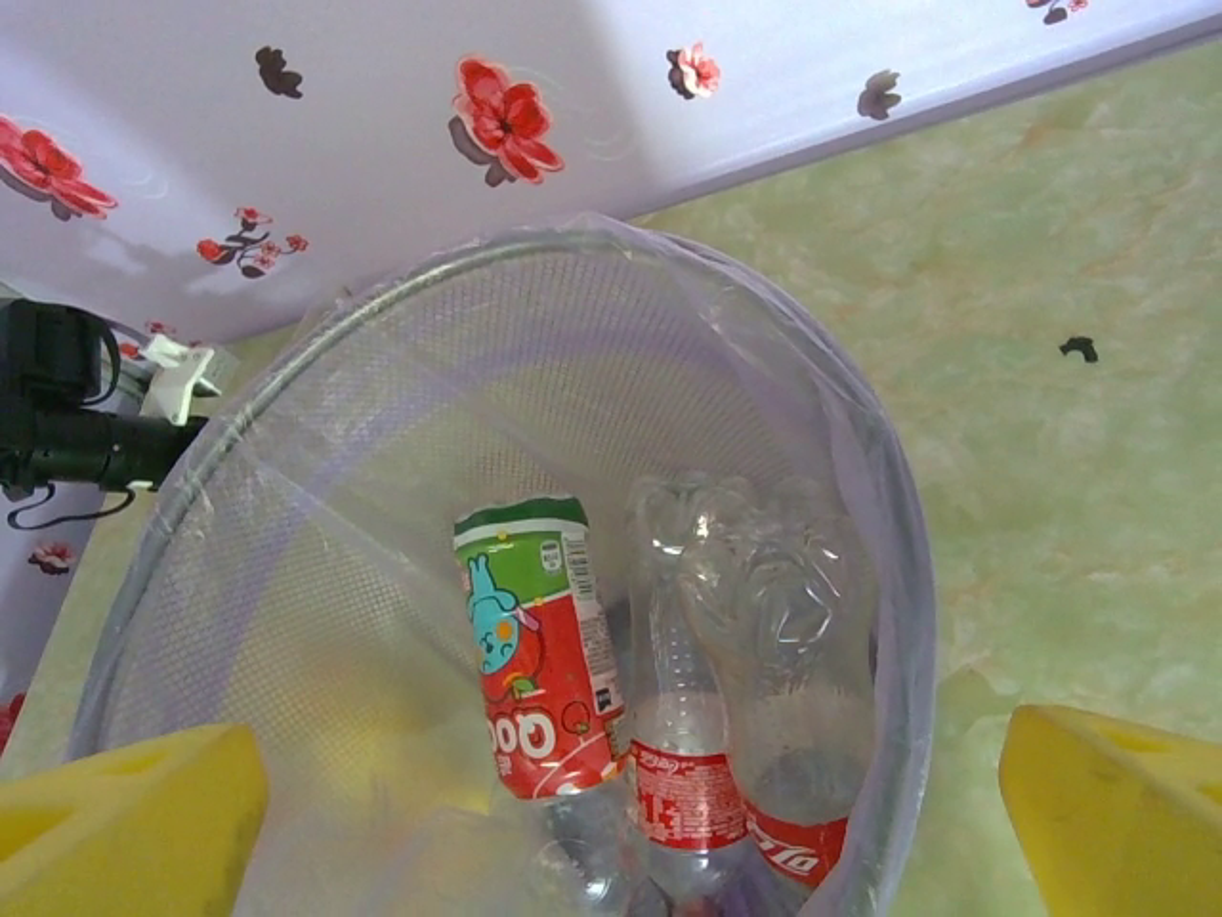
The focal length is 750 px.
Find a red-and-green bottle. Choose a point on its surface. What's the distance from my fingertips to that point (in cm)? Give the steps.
Where the fingertips would meet: pixel (630, 751), depth ≈ 9.3 cm
Red-and-green bottle: pixel (537, 669), depth ≈ 31.0 cm
Forward = object depth - fingertip depth = 31.0 - 9.3 = 21.7 cm
Right of the fingertips ≈ -3.5 cm
Down from the fingertips ≈ 5.1 cm
Total distance = sqrt(forward^2 + right^2 + down^2) = sqrt(21.7^2 + (-3.5)^2 + 5.1^2) = 22.6 cm
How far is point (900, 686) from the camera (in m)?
0.146
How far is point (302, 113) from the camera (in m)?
0.600
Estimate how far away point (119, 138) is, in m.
0.624
